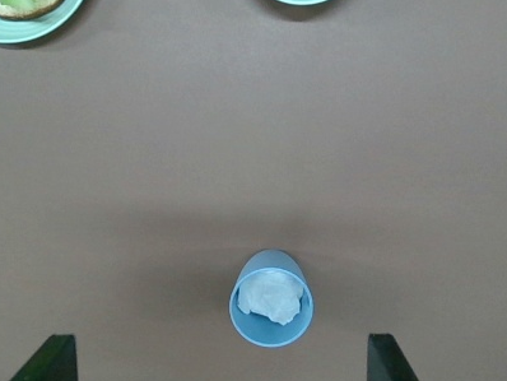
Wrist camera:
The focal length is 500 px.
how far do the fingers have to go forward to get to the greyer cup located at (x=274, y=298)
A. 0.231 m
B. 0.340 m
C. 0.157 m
B.

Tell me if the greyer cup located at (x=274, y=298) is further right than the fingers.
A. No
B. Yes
B.

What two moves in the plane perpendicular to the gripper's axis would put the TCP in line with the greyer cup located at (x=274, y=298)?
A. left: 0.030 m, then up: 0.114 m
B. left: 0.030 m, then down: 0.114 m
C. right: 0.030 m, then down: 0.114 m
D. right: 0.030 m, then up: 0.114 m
C.

